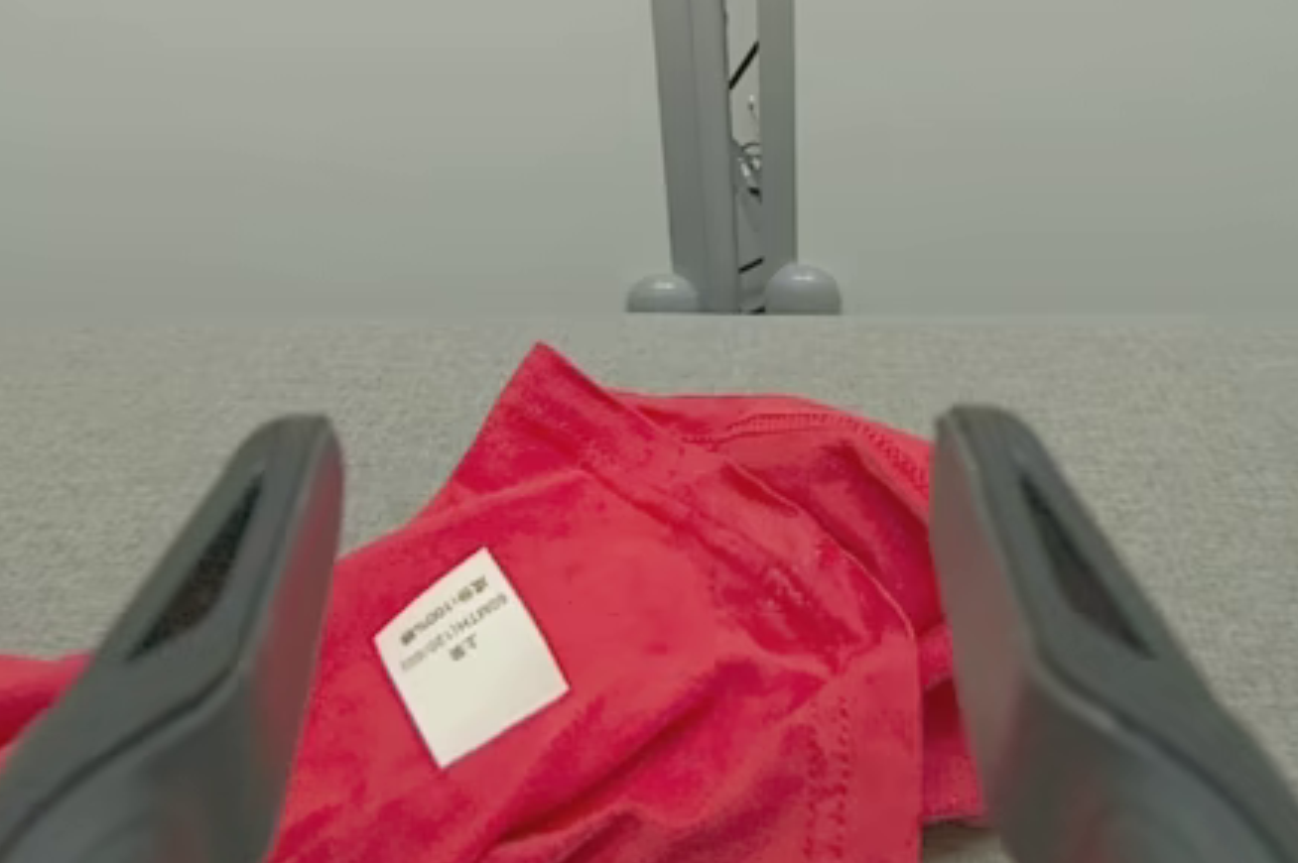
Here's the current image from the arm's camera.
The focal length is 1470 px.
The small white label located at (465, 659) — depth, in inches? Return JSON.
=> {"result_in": 9.7}
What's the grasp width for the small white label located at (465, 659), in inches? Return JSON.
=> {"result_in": 1.0}
